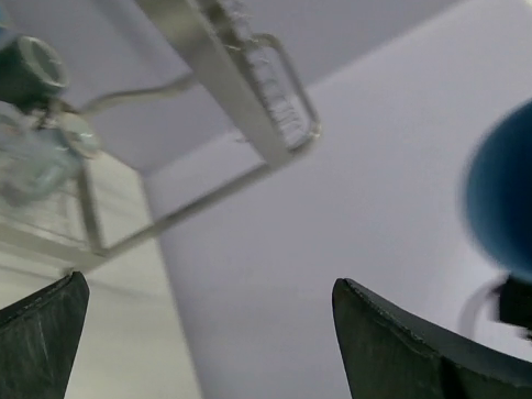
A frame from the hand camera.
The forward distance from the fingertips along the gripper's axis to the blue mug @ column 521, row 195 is 8.6 cm.
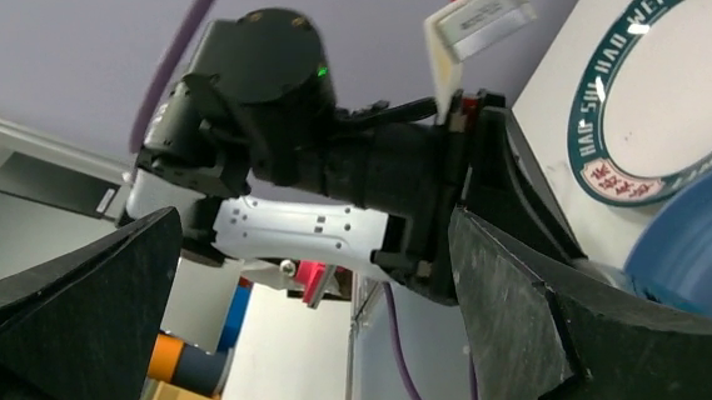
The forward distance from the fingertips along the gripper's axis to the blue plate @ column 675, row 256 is 7.1 cm.
